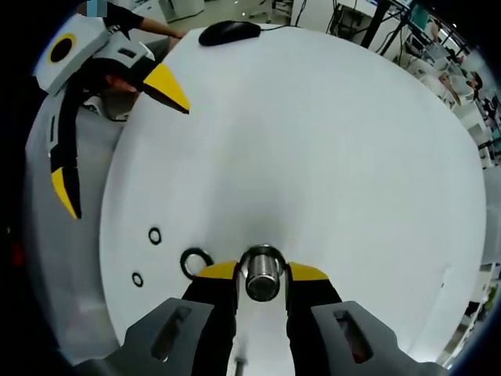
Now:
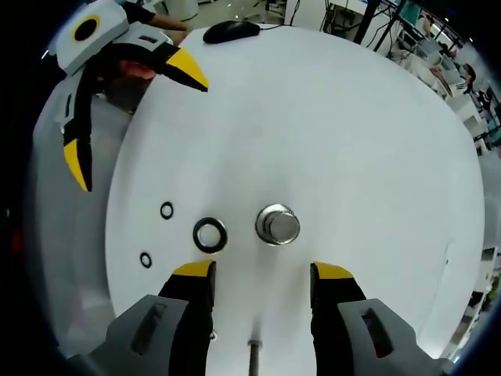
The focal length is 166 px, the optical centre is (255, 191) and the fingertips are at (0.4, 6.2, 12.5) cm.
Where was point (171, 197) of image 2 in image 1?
[159, 220]
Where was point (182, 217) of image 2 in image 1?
[170, 244]
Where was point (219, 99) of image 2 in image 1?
[210, 114]
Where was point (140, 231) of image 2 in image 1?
[131, 253]
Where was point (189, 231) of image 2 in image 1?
[177, 258]
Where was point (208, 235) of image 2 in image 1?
[194, 264]
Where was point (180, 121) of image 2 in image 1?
[167, 142]
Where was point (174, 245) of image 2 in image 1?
[163, 269]
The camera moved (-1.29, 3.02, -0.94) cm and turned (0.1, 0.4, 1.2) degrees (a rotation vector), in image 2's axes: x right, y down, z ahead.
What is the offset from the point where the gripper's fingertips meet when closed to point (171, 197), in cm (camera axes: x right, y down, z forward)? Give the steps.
Same point in image 1: (159, 220)
Lens distortion: too large to triangulate
Depth ≈ 16.1 cm
Right of the camera ≈ -9.1 cm
Down from the camera ≈ 0.6 cm
From the fingertips = (right, down, depth) - fingertips = (-9.1, 0.6, 16.1) - (0.4, 6.2, 12.5) = (-9.5, -5.6, 3.6) cm
If I closed now, would that point be between the fingertips? no
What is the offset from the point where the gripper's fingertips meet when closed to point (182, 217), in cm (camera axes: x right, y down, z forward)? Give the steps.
Same point in image 1: (170, 244)
Lens distortion: too large to triangulate
Depth ≈ 15.6 cm
Right of the camera ≈ -7.4 cm
Down from the camera ≈ 2.6 cm
From the fingertips = (right, down, depth) - fingertips = (-7.4, 2.6, 15.6) - (0.4, 6.2, 12.5) = (-7.8, -3.6, 3.1) cm
If I closed now, would that point be between the fingertips? no
